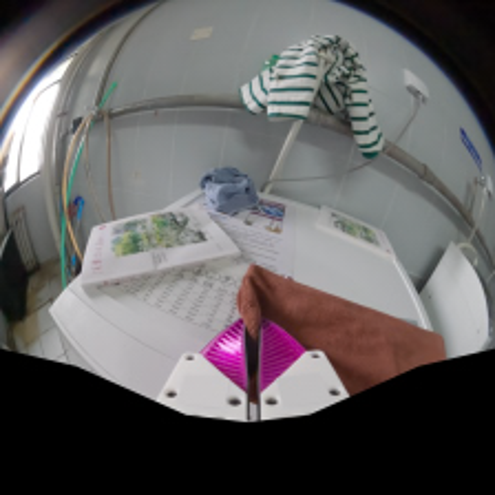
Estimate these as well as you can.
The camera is 17.5 cm above the table.
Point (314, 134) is 22.5 cm above the table.
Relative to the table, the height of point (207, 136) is 14.8 cm.
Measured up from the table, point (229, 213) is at 0.0 cm.
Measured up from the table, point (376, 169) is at 19.4 cm.
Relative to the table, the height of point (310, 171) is 10.8 cm.
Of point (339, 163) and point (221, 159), point (339, 163) is higher.
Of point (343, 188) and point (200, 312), point (200, 312) is lower.
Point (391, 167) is 22.7 cm above the table.
